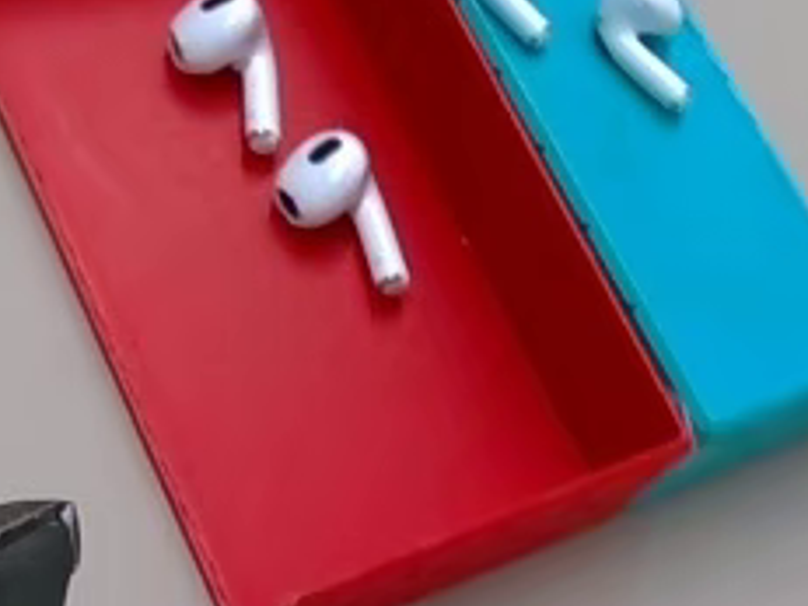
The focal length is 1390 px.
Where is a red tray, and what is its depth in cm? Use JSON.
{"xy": [362, 450], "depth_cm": 23.5}
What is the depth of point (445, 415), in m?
0.241
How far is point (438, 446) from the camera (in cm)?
23.8
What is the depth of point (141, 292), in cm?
23.6
